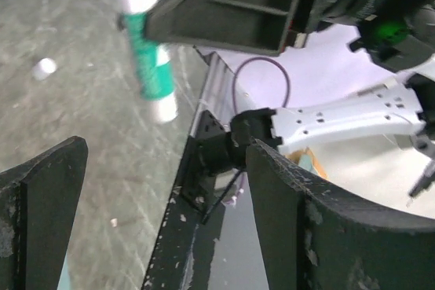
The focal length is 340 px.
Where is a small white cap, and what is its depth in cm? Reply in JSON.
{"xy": [43, 69], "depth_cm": 40.0}
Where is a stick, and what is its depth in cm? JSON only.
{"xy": [148, 62], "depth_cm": 16.7}
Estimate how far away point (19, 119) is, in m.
0.375
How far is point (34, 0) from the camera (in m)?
0.452
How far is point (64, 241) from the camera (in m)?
0.122
